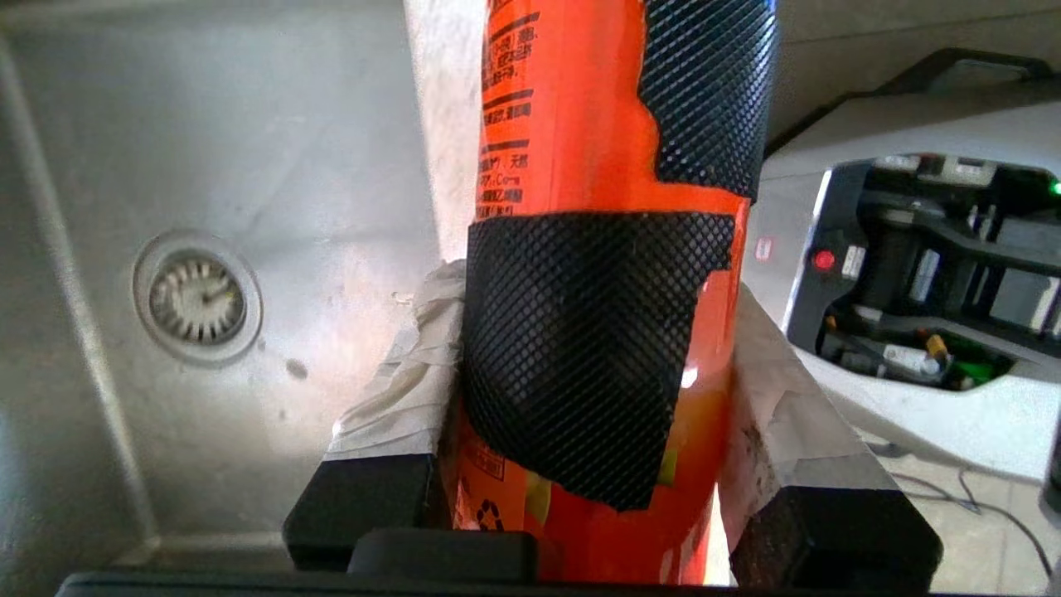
width of the drain strainer at pixel (x=196, y=297)	114 millimeters
